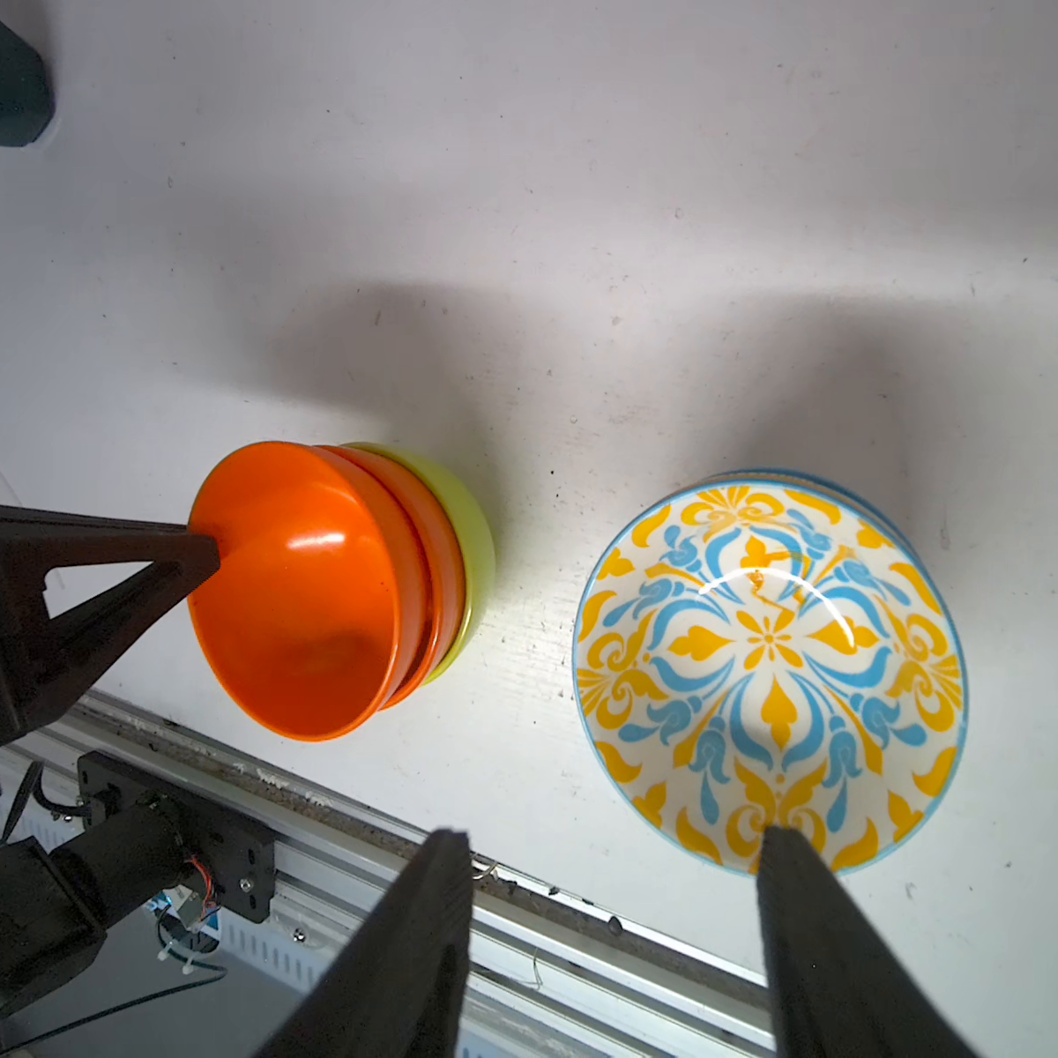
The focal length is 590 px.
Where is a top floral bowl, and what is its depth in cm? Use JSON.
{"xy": [771, 685], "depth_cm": 22.9}
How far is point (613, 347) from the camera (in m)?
0.278
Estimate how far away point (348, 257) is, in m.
0.319
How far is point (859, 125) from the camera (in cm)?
23.1
